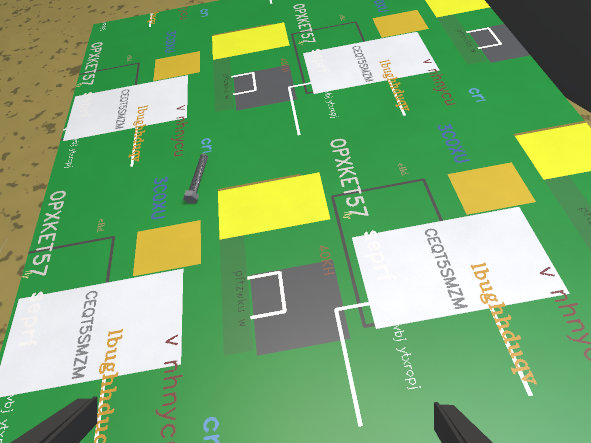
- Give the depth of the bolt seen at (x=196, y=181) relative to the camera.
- 327 millimeters from the camera.
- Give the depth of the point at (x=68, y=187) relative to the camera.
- 350 millimeters from the camera.
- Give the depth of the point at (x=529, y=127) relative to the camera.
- 328 millimeters from the camera.
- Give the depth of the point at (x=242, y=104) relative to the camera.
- 386 millimeters from the camera.
